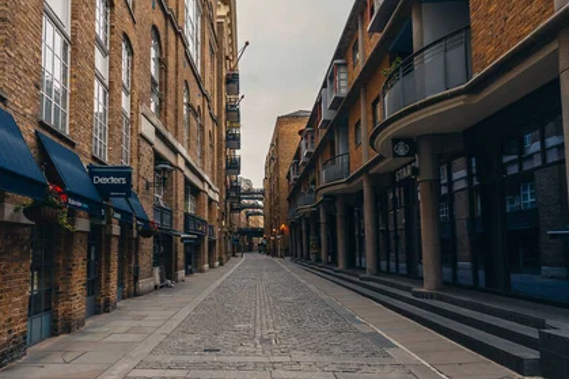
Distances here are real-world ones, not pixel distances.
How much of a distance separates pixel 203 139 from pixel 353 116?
14.8m

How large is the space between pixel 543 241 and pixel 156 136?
14.3 m

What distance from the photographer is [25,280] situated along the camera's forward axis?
19.8 feet

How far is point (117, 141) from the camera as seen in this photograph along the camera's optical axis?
1167 cm

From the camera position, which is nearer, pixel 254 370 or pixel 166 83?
pixel 254 370

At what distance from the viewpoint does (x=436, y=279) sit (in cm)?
1045

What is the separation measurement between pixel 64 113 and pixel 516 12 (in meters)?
9.13

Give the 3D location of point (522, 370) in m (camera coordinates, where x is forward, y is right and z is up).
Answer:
(5.36, 3.20, -2.46)

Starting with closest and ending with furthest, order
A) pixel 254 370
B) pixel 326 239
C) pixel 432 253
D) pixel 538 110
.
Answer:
pixel 254 370
pixel 538 110
pixel 432 253
pixel 326 239

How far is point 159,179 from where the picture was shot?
17256mm

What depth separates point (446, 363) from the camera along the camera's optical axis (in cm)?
598

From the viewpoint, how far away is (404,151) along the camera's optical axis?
37.1 feet

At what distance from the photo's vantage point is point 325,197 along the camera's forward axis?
79.1 ft

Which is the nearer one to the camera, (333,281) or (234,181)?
(333,281)

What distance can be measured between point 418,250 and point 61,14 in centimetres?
1280

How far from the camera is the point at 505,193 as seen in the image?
368 inches

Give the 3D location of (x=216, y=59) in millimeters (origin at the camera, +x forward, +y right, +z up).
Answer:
(40062, -7033, 13122)

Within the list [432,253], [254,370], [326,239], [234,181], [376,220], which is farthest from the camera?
[234,181]

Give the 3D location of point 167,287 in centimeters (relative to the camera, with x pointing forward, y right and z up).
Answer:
(1703, -536, -449)

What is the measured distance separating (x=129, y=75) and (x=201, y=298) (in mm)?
8302

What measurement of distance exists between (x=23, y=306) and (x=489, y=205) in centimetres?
1024

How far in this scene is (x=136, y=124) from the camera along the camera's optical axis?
1358 centimetres

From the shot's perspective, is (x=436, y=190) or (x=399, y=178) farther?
(x=399, y=178)
